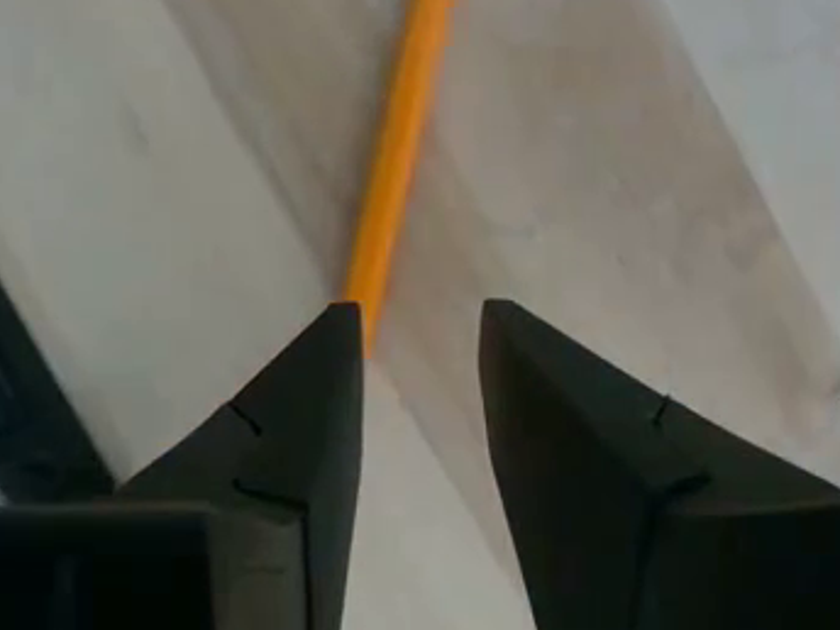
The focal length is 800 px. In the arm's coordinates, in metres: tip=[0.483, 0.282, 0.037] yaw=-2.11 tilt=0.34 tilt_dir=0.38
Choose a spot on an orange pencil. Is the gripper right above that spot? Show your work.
Orange pencil: at (426, 18)
Where the gripper would land: (478, 279)
Gap right in the picture ≈ -0.010 m
Gap up in the picture ≈ 0.046 m
Picture right, in the arm's axes = (cos(yaw), sin(yaw)) = (cos(-2.11), sin(-2.11)) = (-0.513, -0.858)
Picture up, in the arm's axes = (-sin(yaw), cos(yaw)) = (0.858, -0.513)
Move = gap right × picture right + gap up × picture up = -0.010 × (-0.513, -0.858) + 0.046 × (0.858, -0.513) = (0.045, -0.015) m
New position = tip + move = (0.483, 0.282) + (0.045, -0.015) = (0.528, 0.267) m
Length of the move = √(0.045² + (-0.015)²) = 0.047 m
Lined up (within 0.02 m)? 0.047 ≥ 0.02, so no
